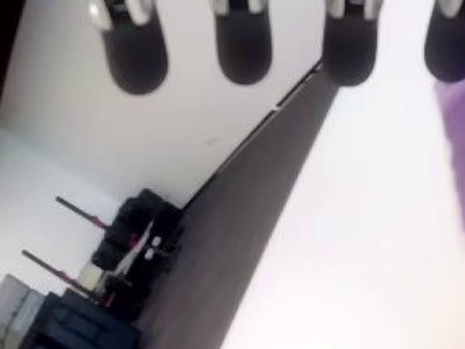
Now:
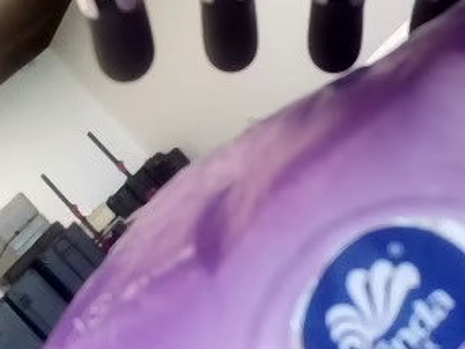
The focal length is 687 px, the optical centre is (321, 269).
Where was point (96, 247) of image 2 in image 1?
[95, 306]
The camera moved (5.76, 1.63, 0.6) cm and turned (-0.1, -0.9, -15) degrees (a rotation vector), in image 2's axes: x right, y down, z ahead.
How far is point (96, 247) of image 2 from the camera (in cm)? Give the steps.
Same point in image 1: (95, 306)
Lens distortion: too large to triangulate
Estimated depth ≈ 539.0 cm
